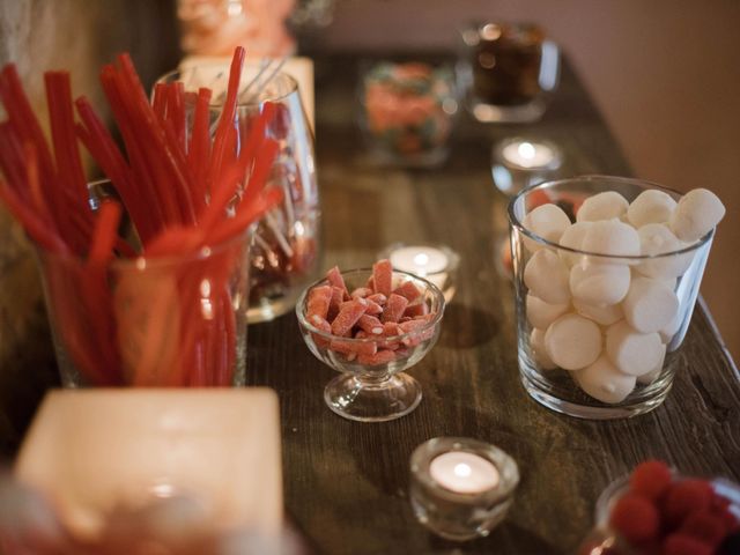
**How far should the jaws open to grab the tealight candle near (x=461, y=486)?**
2.1 inches

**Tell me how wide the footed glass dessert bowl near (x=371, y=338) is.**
3.5 inches

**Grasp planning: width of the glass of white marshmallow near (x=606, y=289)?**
4.0 inches

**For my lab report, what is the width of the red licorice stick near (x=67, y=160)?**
0.5 inches

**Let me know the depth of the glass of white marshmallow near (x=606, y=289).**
29.3 inches

